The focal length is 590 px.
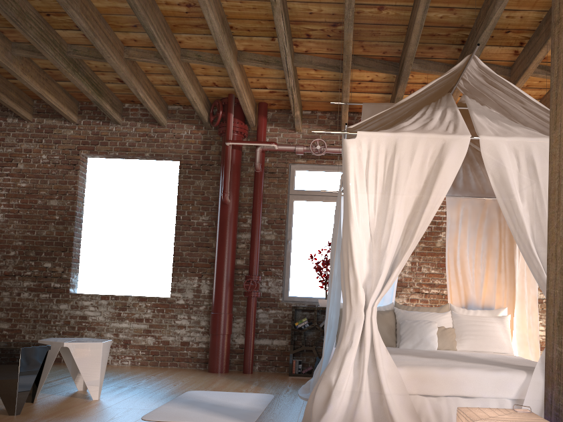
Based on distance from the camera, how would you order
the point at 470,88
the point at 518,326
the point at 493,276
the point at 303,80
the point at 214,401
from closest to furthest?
the point at 470,88, the point at 214,401, the point at 518,326, the point at 493,276, the point at 303,80

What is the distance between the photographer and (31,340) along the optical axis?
7.66 metres

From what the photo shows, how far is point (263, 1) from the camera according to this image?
17.5 ft

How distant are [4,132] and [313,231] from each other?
13.9 ft

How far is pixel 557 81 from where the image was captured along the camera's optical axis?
8.16ft

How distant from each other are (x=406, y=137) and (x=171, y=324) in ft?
15.1

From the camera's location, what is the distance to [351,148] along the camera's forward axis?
4032mm

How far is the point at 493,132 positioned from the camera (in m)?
4.07

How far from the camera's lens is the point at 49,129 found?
26.5ft

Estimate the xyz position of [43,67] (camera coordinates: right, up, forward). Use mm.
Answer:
(-2688, 1609, 7093)

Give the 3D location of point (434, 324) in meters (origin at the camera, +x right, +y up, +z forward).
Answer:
(1.49, -1.10, 5.59)

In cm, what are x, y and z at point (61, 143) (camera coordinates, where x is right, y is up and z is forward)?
(-284, 86, 802)

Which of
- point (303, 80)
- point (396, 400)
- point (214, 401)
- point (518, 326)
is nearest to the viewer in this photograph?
point (396, 400)

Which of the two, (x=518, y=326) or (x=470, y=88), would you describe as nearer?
(x=470, y=88)

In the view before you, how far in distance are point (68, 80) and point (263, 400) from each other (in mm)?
4572

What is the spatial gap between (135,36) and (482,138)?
12.4ft

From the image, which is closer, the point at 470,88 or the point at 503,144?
the point at 503,144

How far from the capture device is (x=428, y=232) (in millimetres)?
7392

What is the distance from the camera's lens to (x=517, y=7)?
5050 mm

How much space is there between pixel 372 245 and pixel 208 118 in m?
4.18

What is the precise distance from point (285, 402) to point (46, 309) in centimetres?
393

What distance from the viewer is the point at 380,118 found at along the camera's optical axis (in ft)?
14.2
